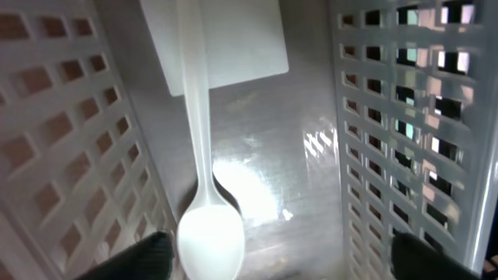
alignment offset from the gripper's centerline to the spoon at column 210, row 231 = left: 1.6 in, down: 1.8 in
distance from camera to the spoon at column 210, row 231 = 6.6 in
